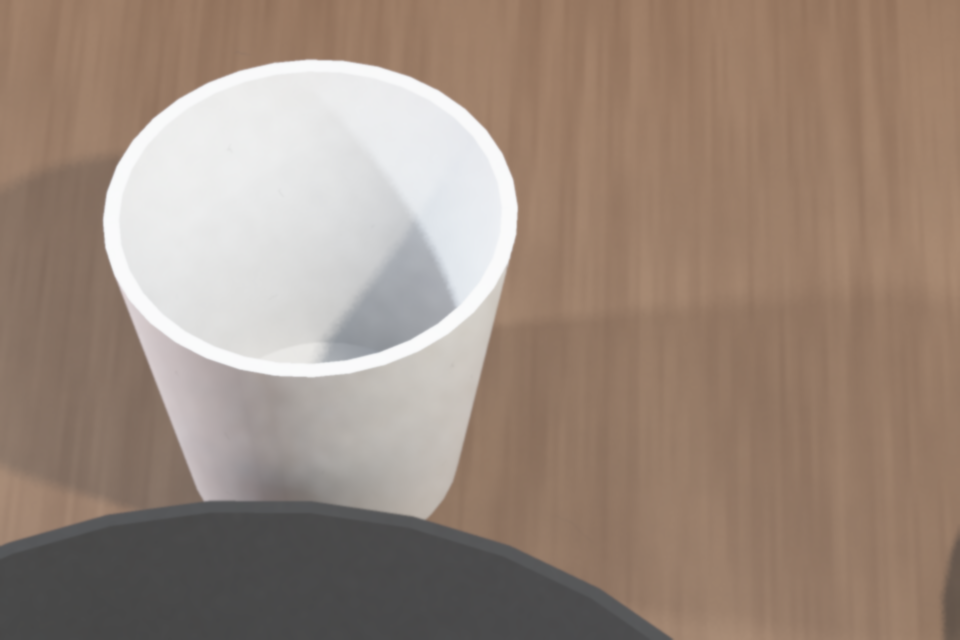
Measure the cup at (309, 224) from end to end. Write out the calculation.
Real span ≈ 9.2 cm
Edges: (286, 500), (324, 61)
Span in the image = √((324 − 286)² + (500 − 61)²) = 441 px
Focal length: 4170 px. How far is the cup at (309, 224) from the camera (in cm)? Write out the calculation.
Depth = focal length × real span / span in the image = 4170 × 9.2 / 441 = 87.0 cm
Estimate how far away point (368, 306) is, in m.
0.916
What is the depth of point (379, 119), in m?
0.880
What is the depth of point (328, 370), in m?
0.824
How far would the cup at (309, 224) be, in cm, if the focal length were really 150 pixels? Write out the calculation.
Depth = focal length × real span / span in the image = 150 × 9.2 / 441 = 3.1 cm
